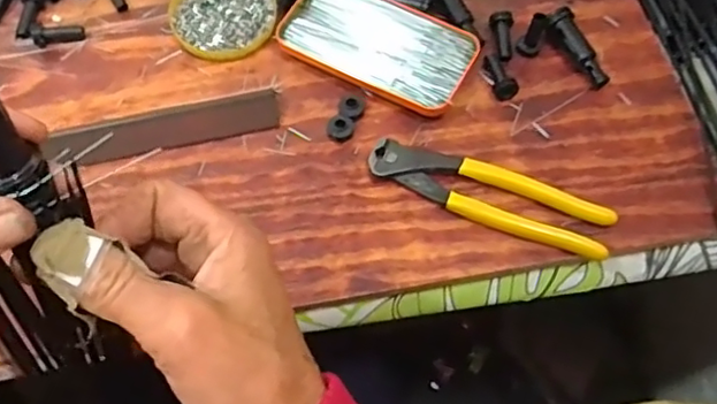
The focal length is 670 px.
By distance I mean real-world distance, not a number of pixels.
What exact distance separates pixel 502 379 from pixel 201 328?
1.007 meters

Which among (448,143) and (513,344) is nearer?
(448,143)

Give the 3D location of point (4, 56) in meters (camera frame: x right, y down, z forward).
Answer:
(-0.282, -0.115, 0.522)

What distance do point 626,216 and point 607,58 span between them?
0.135 meters

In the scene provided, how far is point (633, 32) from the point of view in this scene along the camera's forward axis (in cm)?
53.7

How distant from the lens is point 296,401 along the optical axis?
0.242 metres

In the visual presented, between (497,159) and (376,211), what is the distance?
0.097 meters

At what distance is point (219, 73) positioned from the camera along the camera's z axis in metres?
0.515

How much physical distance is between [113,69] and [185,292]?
1.114ft

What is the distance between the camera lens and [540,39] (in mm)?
524

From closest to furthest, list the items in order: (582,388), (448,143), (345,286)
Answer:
(345,286) < (448,143) < (582,388)

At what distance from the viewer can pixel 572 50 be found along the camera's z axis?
518 millimetres

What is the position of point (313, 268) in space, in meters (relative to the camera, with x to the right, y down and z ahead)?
(-0.030, 0.044, 0.447)

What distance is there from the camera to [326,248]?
0.454 metres

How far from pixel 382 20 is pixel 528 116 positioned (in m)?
0.135

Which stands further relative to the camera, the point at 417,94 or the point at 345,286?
the point at 417,94

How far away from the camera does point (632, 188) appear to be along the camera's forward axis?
47.7cm

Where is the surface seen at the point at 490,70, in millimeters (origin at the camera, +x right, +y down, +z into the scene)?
(101, -101, 518)

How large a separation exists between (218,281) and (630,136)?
356 mm

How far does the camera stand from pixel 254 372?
0.762 ft

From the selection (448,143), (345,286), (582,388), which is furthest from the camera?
(582,388)

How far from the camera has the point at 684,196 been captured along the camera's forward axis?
1.557 ft
